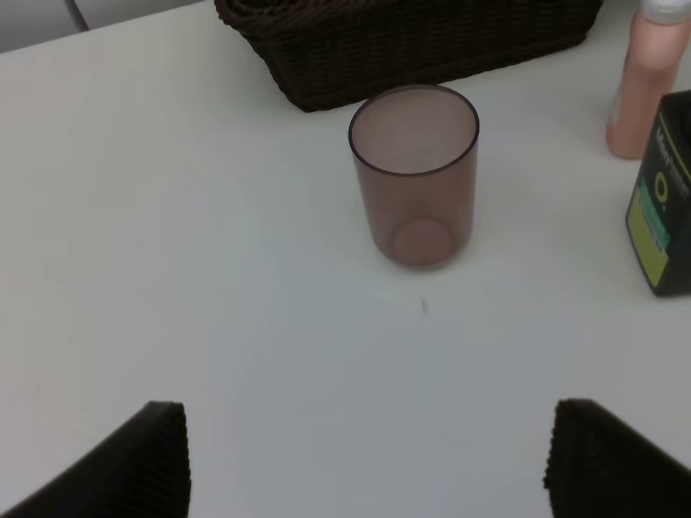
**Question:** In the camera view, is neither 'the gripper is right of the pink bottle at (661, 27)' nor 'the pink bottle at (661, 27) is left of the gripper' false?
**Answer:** no

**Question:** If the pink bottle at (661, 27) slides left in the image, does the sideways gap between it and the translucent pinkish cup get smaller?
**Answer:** yes

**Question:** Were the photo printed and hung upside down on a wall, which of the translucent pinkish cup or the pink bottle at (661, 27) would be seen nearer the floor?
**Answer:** the pink bottle

